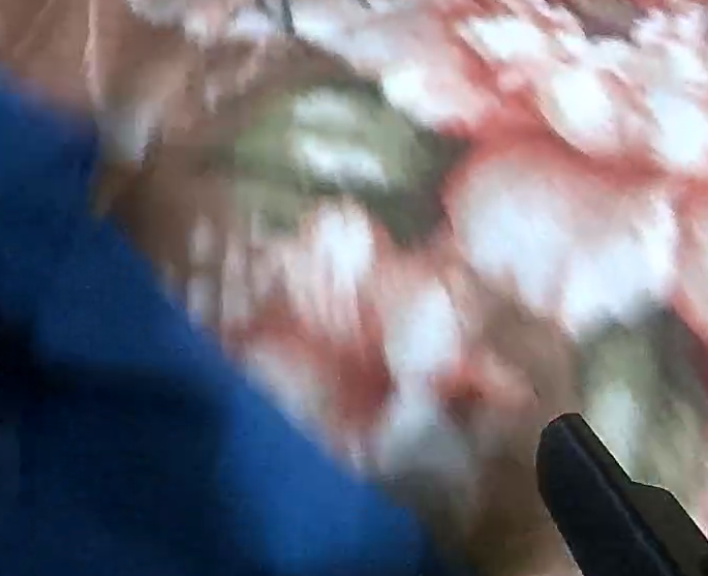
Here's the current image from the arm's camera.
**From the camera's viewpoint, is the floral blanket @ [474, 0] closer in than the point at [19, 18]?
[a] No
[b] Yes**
[a]

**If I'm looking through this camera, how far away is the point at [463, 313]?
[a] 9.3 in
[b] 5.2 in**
[b]

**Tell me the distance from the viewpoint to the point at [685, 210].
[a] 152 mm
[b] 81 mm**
[a]

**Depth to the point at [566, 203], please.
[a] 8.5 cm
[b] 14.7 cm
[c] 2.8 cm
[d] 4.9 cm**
[b]

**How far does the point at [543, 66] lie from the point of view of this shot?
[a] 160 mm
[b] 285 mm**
[a]

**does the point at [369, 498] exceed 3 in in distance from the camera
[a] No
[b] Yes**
[b]

